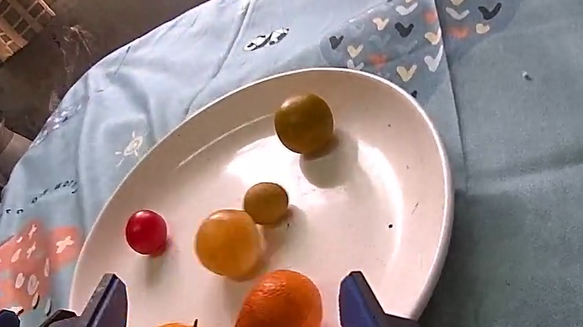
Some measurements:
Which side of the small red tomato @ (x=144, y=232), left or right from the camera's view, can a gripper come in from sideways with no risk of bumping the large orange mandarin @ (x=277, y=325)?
Left.

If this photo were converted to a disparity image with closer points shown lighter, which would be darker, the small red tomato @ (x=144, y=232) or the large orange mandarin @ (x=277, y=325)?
The small red tomato.

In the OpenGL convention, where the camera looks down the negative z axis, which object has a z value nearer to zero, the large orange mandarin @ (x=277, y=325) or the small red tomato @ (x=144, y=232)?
The large orange mandarin.

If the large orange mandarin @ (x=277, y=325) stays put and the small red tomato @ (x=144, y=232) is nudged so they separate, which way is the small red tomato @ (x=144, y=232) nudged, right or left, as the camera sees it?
Left.

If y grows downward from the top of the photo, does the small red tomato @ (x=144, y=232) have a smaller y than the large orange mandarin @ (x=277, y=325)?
Yes.

